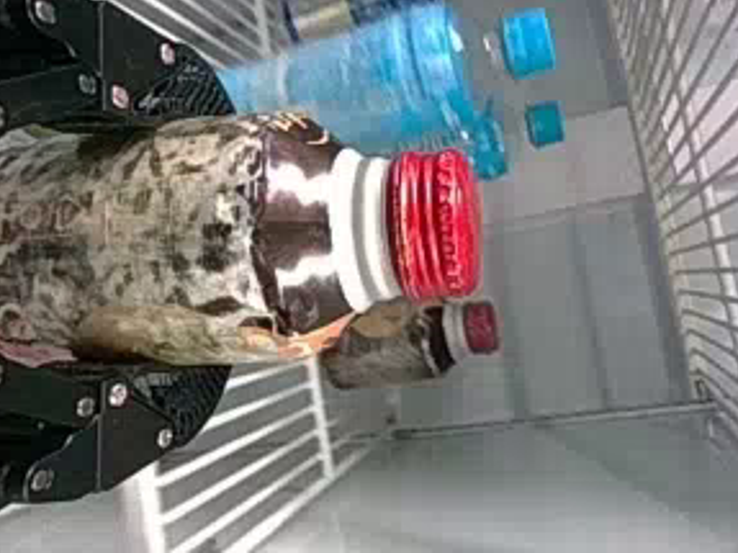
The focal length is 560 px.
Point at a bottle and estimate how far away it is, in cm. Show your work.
Location: (168, 237)
Opposite edges: (209, 118), (225, 362)
Apparent span = sqrt((225 - 209)^2 + (362 - 118)^2) = 245 px
True span: about 6.2 cm
Depth = focal length * true span / apparent span = 560 * 6.2 / 245 = 14.2 cm
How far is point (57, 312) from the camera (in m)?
0.142
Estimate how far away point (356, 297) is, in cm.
14.0
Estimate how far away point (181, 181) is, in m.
0.133
